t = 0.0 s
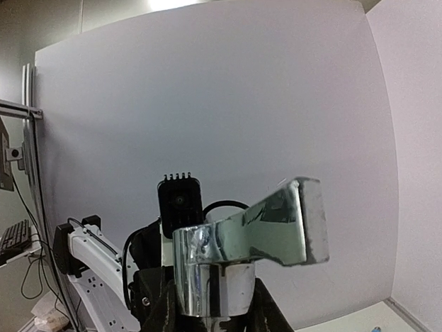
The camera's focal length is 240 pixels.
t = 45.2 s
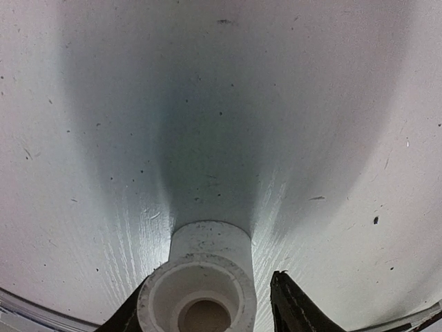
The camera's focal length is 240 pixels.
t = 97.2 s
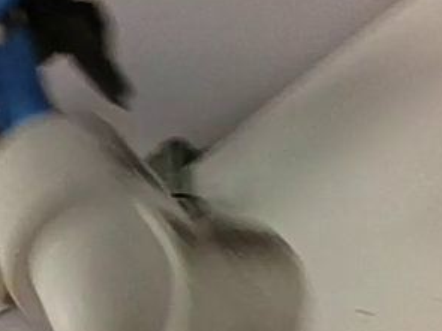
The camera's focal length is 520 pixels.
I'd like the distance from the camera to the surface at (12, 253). The camera sees the surface at (12, 253) at a depth of 0.086 m.
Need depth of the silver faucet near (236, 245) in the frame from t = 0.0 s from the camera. The silver faucet near (236, 245) in the frame from t = 0.0 s has a depth from the camera of 0.070 m.
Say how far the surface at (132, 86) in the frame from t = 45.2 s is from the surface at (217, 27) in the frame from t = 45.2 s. In the real scene, the surface at (132, 86) in the frame from t = 45.2 s and the surface at (217, 27) in the frame from t = 45.2 s are separated by 0.030 m, point to point.
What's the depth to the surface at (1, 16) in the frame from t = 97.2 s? The surface at (1, 16) in the frame from t = 97.2 s appears at a camera distance of 0.134 m.
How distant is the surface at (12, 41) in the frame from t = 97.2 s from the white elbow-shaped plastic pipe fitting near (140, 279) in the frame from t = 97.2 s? In the real scene, the white elbow-shaped plastic pipe fitting near (140, 279) in the frame from t = 97.2 s and the surface at (12, 41) in the frame from t = 97.2 s are separated by 0.090 m, point to point.
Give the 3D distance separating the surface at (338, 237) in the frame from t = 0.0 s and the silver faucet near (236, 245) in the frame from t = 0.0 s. Measured point to point, the surface at (338, 237) in the frame from t = 0.0 s and the silver faucet near (236, 245) in the frame from t = 0.0 s are 0.646 m apart.
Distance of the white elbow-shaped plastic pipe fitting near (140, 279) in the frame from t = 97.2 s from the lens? Looking through the camera, the white elbow-shaped plastic pipe fitting near (140, 279) in the frame from t = 97.2 s is about 0.080 m away.
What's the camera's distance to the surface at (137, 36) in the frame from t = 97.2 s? The distance from the camera to the surface at (137, 36) in the frame from t = 97.2 s is 0.596 m.
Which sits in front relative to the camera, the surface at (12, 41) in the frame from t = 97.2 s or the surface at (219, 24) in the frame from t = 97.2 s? Checking the surface at (12, 41) in the frame from t = 97.2 s against the surface at (219, 24) in the frame from t = 97.2 s, the one with less depth is the surface at (12, 41) in the frame from t = 97.2 s.
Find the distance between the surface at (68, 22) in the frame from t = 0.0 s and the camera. In camera coordinates, the surface at (68, 22) in the frame from t = 0.0 s has a depth of 0.903 m.
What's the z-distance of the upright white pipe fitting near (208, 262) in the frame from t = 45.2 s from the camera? Relative to the camera, the upright white pipe fitting near (208, 262) in the frame from t = 45.2 s sits at a depth of 0.069 m.
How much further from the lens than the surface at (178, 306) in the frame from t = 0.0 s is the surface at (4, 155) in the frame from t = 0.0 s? Compared with the surface at (178, 306) in the frame from t = 0.0 s, the surface at (4, 155) in the frame from t = 0.0 s is farther from the lens by 0.419 m.
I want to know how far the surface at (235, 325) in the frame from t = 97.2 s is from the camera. The surface at (235, 325) in the frame from t = 97.2 s lies at roughly 0.084 m from the camera.
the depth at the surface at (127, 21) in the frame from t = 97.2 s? The surface at (127, 21) in the frame from t = 97.2 s has a depth from the camera of 0.582 m.
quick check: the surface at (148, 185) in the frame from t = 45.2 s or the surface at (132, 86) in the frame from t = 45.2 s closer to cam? Of the surface at (148, 185) in the frame from t = 45.2 s and the surface at (132, 86) in the frame from t = 45.2 s, the one in front from the camera's view is the surface at (132, 86) in the frame from t = 45.2 s.
